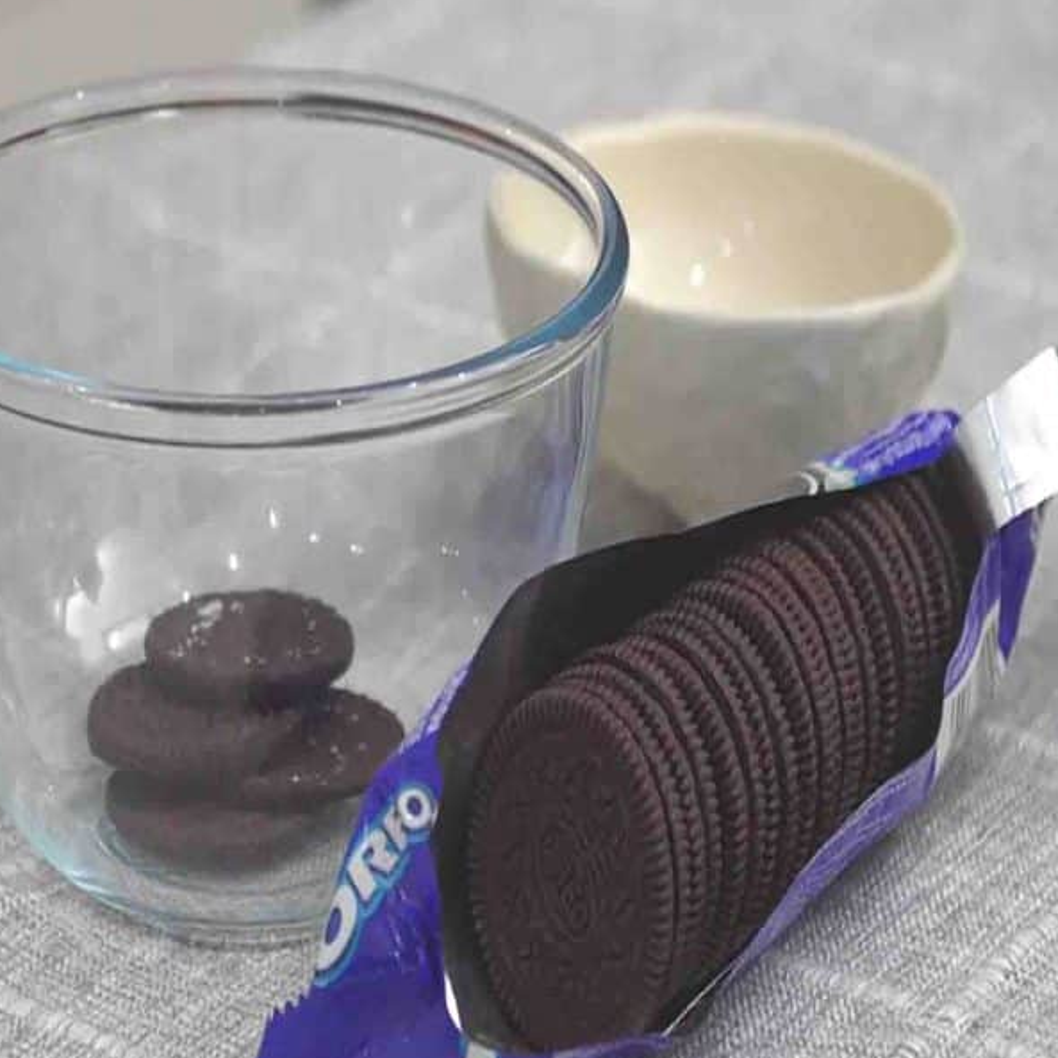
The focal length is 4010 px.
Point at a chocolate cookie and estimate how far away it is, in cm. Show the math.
Position in the image: (568, 873)
Endpoints: (553, 691), (587, 1042)
Size in pixels = sqrt((587 - 553)^2 + (1042 - 691)^2) = 353 px
Actual size: about 4.9 cm
Distance = focal length * actual size / size in pixels = 4010 * 4.9 / 353 = 55.7 cm
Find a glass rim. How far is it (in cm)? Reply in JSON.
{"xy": [257, 405], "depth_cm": 55.5}
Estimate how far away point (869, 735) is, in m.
0.59
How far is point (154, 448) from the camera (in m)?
0.57
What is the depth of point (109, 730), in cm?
59.8
